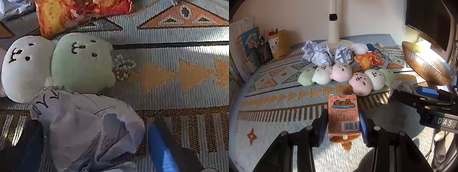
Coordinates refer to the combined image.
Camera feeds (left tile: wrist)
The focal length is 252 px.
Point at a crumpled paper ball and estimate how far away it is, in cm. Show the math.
Location: (95, 140)
Edges: (43, 128), (138, 147)
Size in the image = sqrt((138 - 43)**2 + (147 - 128)**2) = 97 px
Real size ~ 4.7 cm
Depth = focal length * real size / size in the image = 252 * 4.7 / 97 = 12.2 cm
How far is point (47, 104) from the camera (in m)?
0.12
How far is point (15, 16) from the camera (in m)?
0.25
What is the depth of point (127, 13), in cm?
21.6
